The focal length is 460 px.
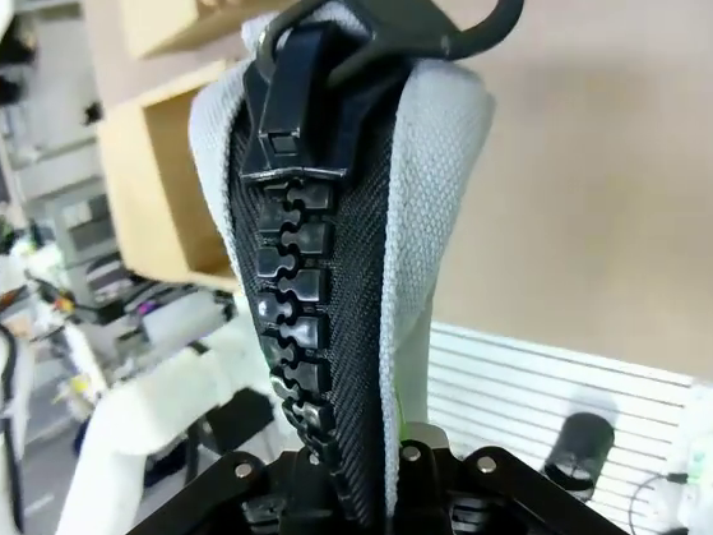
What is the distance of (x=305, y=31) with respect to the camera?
0.080 metres

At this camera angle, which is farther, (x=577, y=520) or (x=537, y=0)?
(x=537, y=0)

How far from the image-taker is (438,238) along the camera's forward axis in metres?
0.083

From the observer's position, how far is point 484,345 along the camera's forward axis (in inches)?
23.80

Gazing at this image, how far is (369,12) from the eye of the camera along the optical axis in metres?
0.079

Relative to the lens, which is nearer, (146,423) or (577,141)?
(577,141)

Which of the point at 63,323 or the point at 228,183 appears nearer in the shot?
the point at 228,183

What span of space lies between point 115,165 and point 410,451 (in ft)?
2.102

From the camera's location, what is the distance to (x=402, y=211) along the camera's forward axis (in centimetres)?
8.0

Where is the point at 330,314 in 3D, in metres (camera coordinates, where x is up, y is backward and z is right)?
(-0.008, -0.078, -0.004)

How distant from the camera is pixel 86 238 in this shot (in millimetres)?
2192

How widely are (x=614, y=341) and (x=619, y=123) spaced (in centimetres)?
17.8

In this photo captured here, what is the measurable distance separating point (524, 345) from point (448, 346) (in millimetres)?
116

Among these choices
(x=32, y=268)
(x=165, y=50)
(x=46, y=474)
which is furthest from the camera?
(x=46, y=474)

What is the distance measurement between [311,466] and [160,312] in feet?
8.483

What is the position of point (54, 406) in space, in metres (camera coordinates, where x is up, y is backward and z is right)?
(-1.415, -3.927, -3.118)

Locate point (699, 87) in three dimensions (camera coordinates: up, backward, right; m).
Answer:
(0.122, -0.234, 0.230)

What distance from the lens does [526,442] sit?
61.5cm

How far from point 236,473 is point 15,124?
5.291m

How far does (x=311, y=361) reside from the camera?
7.9 centimetres

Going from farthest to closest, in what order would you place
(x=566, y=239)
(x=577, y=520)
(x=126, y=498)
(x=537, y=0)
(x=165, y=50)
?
(x=126, y=498) > (x=165, y=50) > (x=566, y=239) > (x=537, y=0) > (x=577, y=520)

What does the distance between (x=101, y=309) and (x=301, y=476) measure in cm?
230.8

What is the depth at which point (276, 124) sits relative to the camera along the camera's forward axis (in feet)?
0.249
